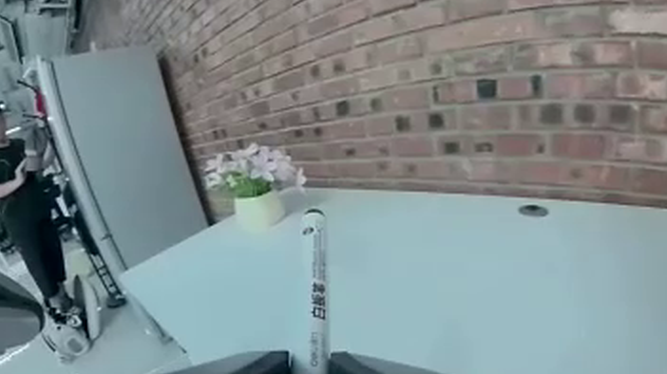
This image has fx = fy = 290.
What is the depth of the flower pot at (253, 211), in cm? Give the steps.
Actual span ≈ 12.2 cm
Edge pixels: (236, 217), (282, 206)
Span in pixels = √((282 - 236)² + (217 - 206)²) = 47 px
Distance = focal length × actual span / span in pixels = 290 × 12.2 / 47 = 75.3 cm
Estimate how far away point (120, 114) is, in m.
1.170
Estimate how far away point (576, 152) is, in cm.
45.1
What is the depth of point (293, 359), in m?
0.109
